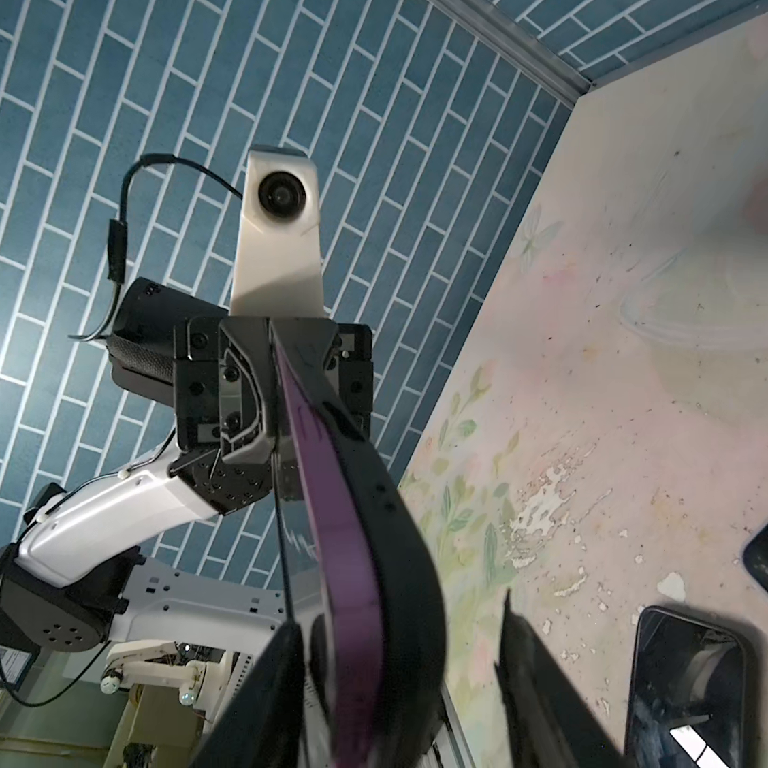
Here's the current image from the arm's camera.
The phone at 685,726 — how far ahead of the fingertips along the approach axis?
10 centimetres
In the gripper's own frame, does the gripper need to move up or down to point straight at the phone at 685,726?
Down
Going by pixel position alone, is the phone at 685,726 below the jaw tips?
Yes
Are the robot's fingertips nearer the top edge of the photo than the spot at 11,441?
No
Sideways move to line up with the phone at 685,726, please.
Right: 18 centimetres
